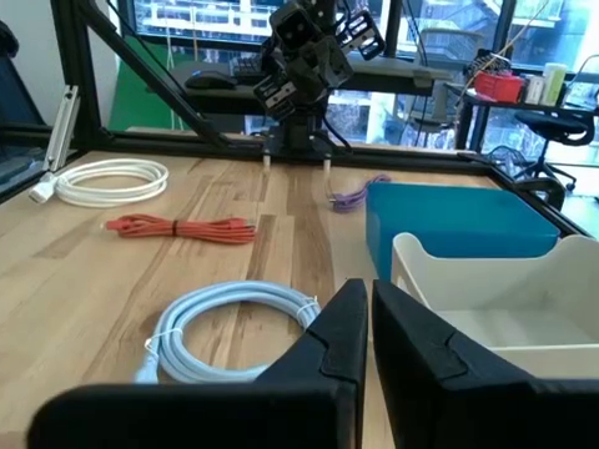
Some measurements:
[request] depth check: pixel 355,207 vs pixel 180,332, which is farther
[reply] Pixel 355,207
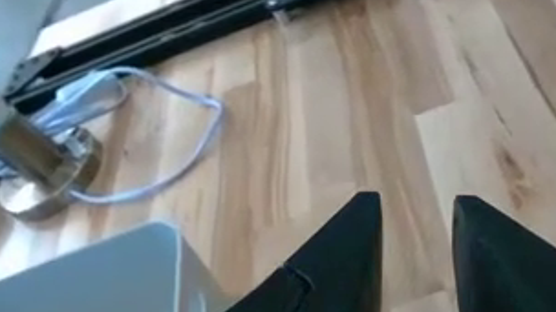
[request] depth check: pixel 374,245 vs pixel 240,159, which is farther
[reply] Pixel 240,159
